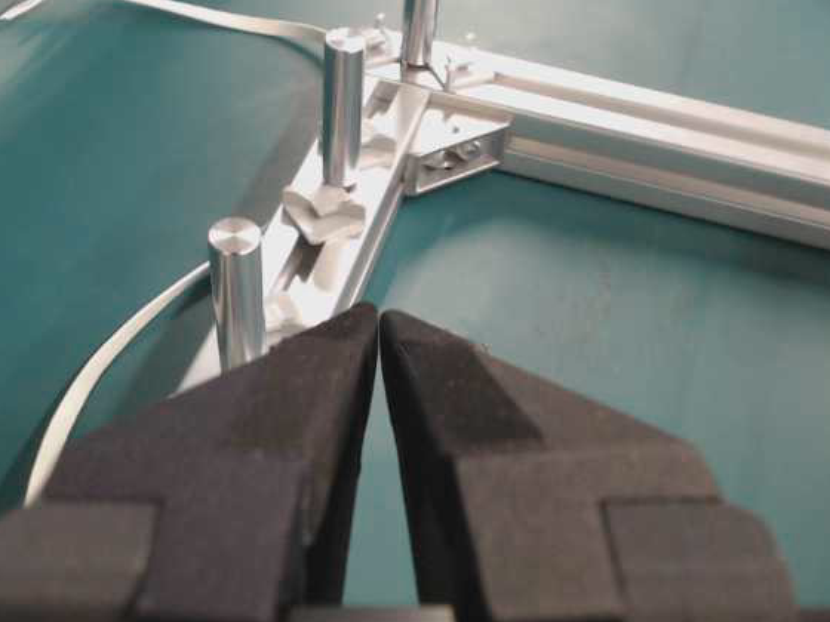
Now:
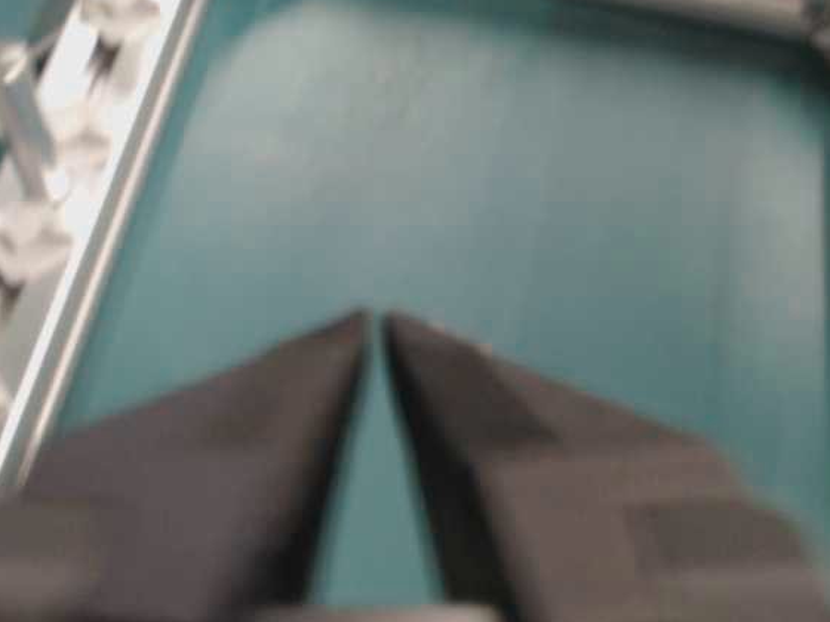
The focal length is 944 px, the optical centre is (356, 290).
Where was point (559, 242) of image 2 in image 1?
[773, 482]
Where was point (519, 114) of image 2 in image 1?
[717, 346]
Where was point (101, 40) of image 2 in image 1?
[304, 239]
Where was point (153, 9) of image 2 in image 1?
[356, 211]
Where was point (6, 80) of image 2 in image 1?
[241, 254]
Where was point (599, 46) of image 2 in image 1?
[795, 286]
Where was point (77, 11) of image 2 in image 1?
[279, 214]
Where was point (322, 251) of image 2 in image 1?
hidden
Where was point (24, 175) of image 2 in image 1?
[228, 352]
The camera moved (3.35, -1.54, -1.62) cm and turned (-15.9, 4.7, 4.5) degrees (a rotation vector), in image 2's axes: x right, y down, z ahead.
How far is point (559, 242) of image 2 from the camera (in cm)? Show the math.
Same point in image 1: (773, 482)
Lens distortion: small
With the camera's turn undone = (773, 482) rotated by (15.9, -4.7, -4.5) degrees = (682, 187)
Parallax in x = 682 - 559 = 123 px
Pixels from centre = 682 - 356 = 326 px
Depth = (focal length * move right - pixels from centre * move ahead) / parallax = (944 * 3.35 - 326 * (-1.62)) / 123 = (3162.4 - (-528.12)) / 123 = 3690.52 / 123 = 30.0 cm
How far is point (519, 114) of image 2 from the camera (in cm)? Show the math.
Same point in image 1: (717, 346)
Lens distortion: small
With the camera's turn undone = (717, 346) rotated by (15.9, -4.7, -4.5) degrees = (631, 57)
Parallax in x = 631 - 519 = 112 px
Pixels from centre = 631 - 356 = 275 px
Depth = (focal length * move right - pixels from centre * move ahead) / parallax = (944 * 3.35 - 275 * (-1.62)) / 112 = (3162.4 - (-445.5)) / 112 = 3607.9 / 112 = 32.2 cm
